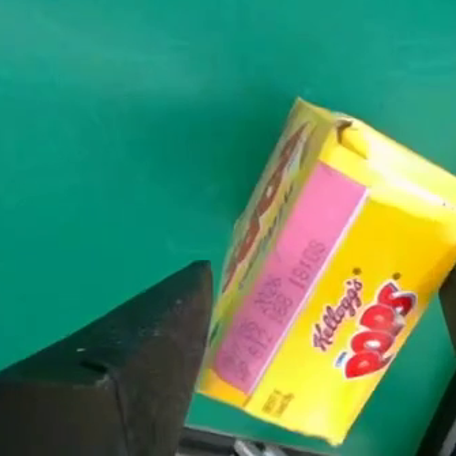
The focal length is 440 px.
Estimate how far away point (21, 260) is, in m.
0.237
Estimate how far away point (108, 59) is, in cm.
20.6
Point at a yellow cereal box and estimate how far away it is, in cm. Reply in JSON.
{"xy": [338, 286], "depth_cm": 10.3}
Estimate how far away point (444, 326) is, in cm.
25.8
